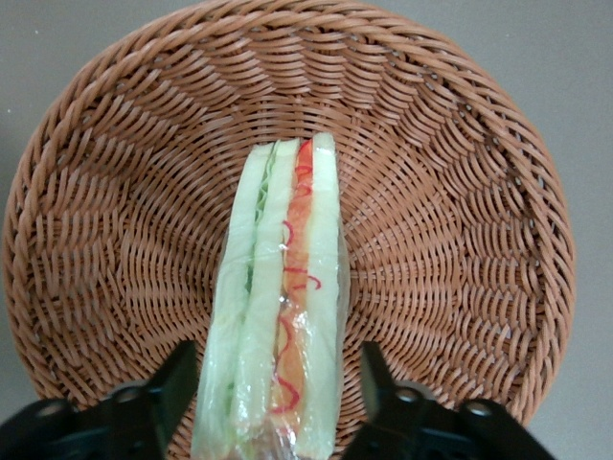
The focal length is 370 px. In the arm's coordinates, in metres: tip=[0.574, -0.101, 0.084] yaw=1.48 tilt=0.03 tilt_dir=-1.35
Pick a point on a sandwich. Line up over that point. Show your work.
Sandwich: pixel (281, 307)
Going straight down, the gripper lands at: (281, 353)
Error right in the picture: about 0.002 m
Error up in the picture: about 0.029 m
Picture right, in the arm's axes = (cos(yaw), sin(yaw)) = (cos(1.48), sin(1.48)) = (0.091, 0.996)
Picture up, in the arm's axes = (-sin(yaw), cos(yaw)) = (-0.996, 0.091)
Move = error right * picture right + error up * picture up = 0.002 * (0.091, 0.996) + 0.029 * (-0.996, 0.091) = (-0.029, 0.005) m
Goal = tip + move = (0.574, -0.101) + (-0.029, 0.005) = (0.545, -0.096) m
Length of the move = sqrt((-0.029)^2 + 0.005^2) = 0.029 m
Lined up before moving (within 0.02 m)? 0.029 >= 0.02, so no
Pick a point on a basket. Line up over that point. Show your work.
Basket: pixel (460, 192)
Going straight down, the gripper lands at: (281, 353)
Error right in the picture: about 0.097 m
Error up in the picture: about 0.067 m
Picture right, in the arm's axes = (cos(yaw), sin(yaw)) = (cos(1.48), sin(1.48)) = (0.091, 0.996)
Picture up, in the arm's axes = (-sin(yaw), cos(yaw)) = (-0.996, 0.091)
Move = error right * picture right + error up * picture up = 0.097 * (0.091, 0.996) + 0.067 * (-0.996, 0.091) = (-0.058, 0.103) m
Goal = tip + move = (0.574, -0.101) + (-0.058, 0.103) = (0.516, 0.002) m
Length of the move = sqrt((-0.058)^2 + 0.103^2) = 0.118 m
Lined up before moving (within 0.02 m)? 0.118 >= 0.02, so no
